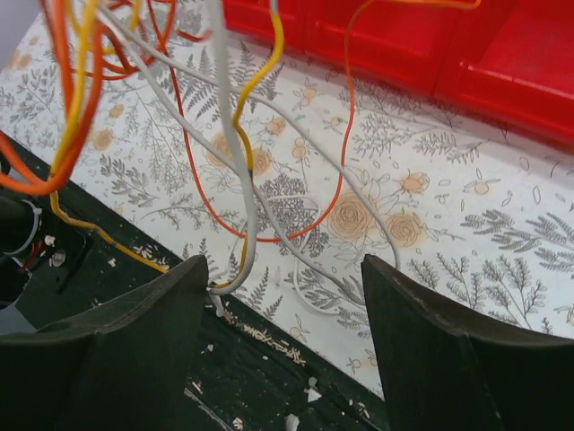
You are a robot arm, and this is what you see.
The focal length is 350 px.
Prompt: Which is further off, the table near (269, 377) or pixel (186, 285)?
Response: The farther one is the table near (269, 377).

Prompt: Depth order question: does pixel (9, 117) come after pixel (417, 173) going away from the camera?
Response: yes

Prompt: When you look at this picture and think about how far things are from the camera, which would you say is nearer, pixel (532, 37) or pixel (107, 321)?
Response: Pixel (107, 321) is nearer.

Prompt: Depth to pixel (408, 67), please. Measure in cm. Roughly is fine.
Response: It's about 26 centimeters away.

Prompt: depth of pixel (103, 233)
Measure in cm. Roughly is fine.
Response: Close to 39 centimeters.

